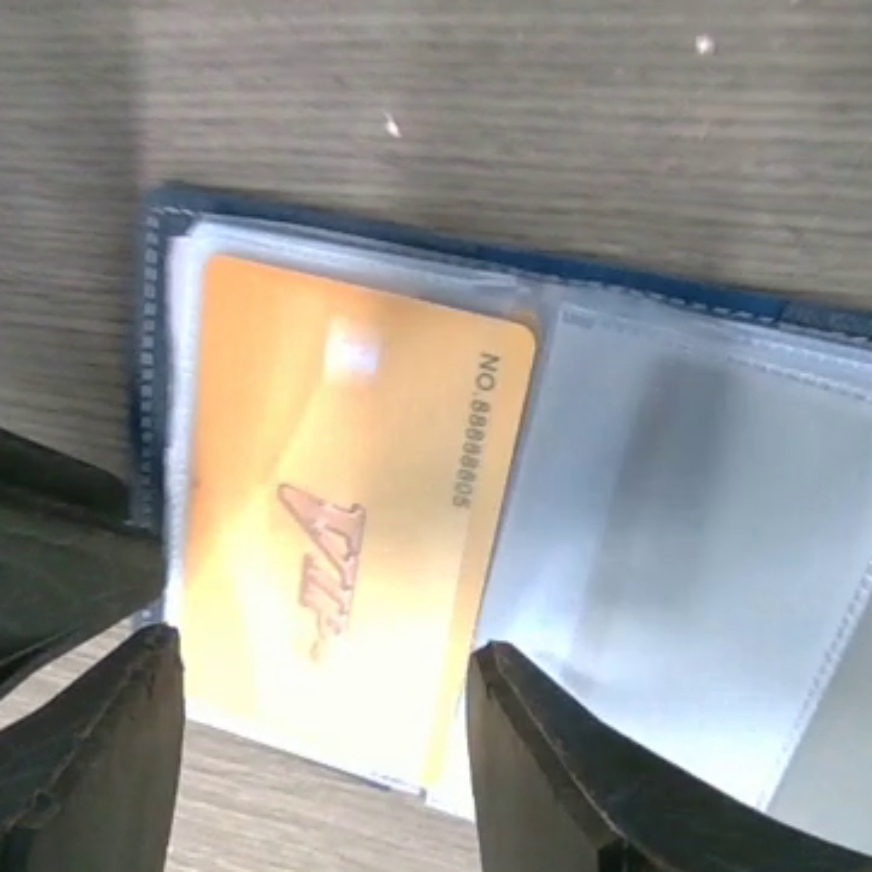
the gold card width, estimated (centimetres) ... 5.5
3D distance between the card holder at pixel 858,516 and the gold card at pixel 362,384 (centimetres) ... 7.6
